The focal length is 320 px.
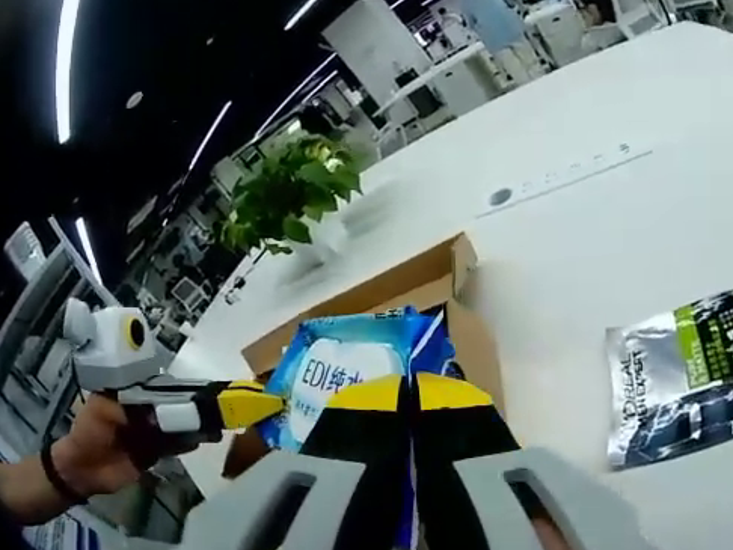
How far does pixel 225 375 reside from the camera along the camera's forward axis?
0.75 metres

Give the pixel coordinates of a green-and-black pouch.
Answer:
[702,369]

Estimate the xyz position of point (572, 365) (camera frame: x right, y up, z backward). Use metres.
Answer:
(0.166, -0.081, -0.216)

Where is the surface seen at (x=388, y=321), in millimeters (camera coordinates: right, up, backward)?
(10, -23, -156)

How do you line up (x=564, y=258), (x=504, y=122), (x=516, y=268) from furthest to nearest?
(x=504, y=122), (x=516, y=268), (x=564, y=258)

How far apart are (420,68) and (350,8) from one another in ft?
5.53

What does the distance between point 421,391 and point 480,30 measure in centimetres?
276.5

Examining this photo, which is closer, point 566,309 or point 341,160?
point 566,309

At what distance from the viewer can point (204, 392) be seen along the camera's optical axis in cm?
20.9

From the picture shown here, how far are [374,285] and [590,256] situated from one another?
0.28m

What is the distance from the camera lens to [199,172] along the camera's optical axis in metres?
5.29

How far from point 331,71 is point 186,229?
401.9 cm

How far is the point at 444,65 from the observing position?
103.58 inches

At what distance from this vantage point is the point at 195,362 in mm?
1070

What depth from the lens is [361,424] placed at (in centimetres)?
8.0

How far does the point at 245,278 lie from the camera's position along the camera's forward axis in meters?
1.39

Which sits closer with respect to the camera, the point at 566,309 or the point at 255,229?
the point at 566,309

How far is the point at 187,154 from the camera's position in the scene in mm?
4973
